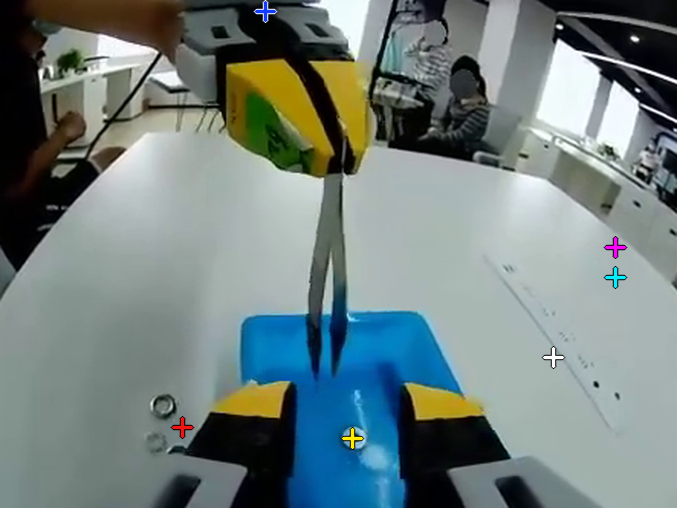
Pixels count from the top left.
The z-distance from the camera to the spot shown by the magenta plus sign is 56 cm.
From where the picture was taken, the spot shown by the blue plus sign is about 13 cm away.
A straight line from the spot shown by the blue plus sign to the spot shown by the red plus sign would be 25 cm long.
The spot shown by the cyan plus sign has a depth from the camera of 43 cm.
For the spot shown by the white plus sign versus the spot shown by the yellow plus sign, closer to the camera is the spot shown by the yellow plus sign.
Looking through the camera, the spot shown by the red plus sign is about 17 cm away.
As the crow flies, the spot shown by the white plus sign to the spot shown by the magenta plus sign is 54 cm.
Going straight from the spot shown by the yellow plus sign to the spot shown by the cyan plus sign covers 56 cm.
